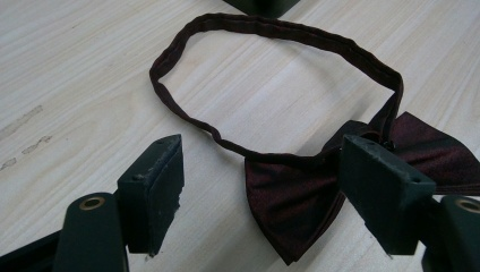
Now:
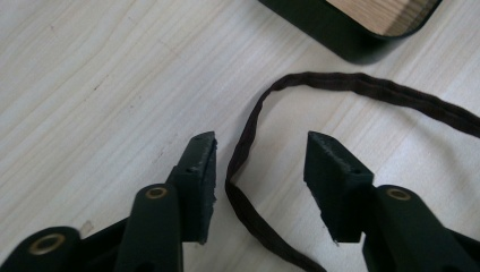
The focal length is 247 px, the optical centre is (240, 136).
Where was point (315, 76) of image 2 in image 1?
[226, 17]
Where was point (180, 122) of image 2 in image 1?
[130, 48]
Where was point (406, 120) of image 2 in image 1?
[293, 51]
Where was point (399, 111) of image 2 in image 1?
[288, 46]
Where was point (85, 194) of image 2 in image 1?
[44, 89]
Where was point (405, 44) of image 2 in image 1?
[295, 11]
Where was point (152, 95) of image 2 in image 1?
[113, 32]
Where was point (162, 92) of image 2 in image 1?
[121, 31]
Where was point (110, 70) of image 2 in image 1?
[87, 18]
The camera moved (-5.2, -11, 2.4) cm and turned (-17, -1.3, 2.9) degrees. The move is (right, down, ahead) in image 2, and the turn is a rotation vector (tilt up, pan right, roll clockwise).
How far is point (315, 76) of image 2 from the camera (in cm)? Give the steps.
In image 1: (226, 17)
Lens distortion: small
Without the rotation = (226, 17) rotated by (17, 1.3, -2.9) degrees = (220, -91)
Shift in y = -91 - 76 = -167 px
Pixels from centre = -91 - 136 = -227 px
Depth = (focal length × move down - pixels from centre × move ahead) / shift = (247 × (-11) - (-227) × 2.4) / (-167) = (-2717 - (-544.8)) / (-167) = -2172.2 / (-167) = 13.0 cm
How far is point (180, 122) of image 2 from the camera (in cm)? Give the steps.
In image 1: (130, 48)
Lens distortion: small
Without the rotation = (130, 48) rotated by (17, 1.3, -2.9) degrees = (112, -39)
Shift in y = -39 - 122 = -161 px
Pixels from centre = -39 - 136 = -175 px
Depth = (focal length × move down - pixels from centre × move ahead) / shift = (247 × (-11) - (-175) × 2.4) / (-161) = (-2717 - (-420)) / (-161) = -2297 / (-161) = 14.3 cm
